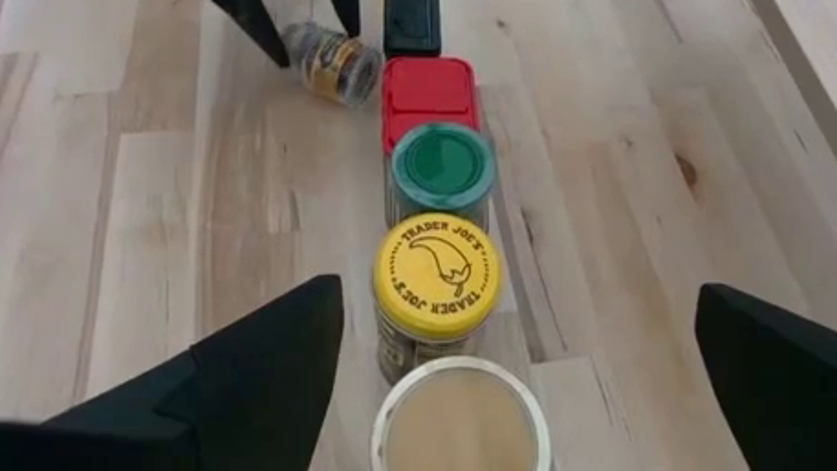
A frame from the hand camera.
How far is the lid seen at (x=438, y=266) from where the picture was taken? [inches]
Around 9 in.
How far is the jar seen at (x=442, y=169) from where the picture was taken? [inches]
Around 10 in.
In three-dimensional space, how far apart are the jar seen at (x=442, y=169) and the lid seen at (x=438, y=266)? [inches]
Around 2 in.
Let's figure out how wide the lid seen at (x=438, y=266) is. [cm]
Around 5 cm.
